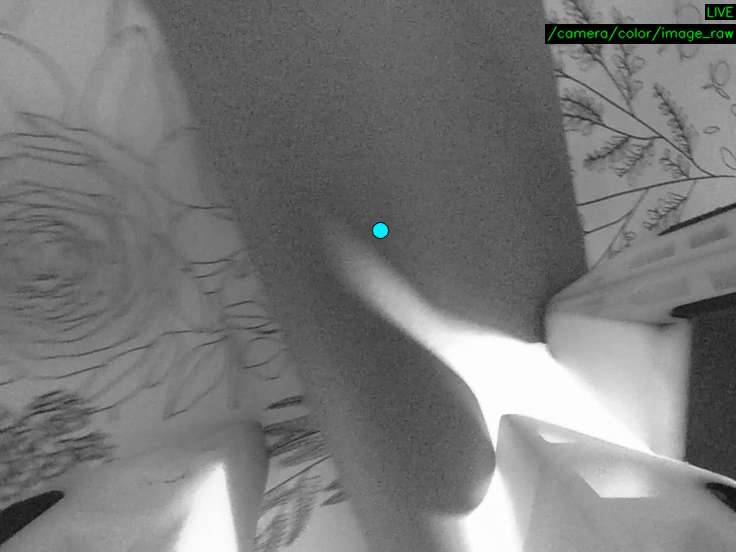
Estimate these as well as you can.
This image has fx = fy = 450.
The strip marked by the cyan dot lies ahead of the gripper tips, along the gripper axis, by 0.9 in.
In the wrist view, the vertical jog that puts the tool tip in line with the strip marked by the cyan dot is 1.5 in up.
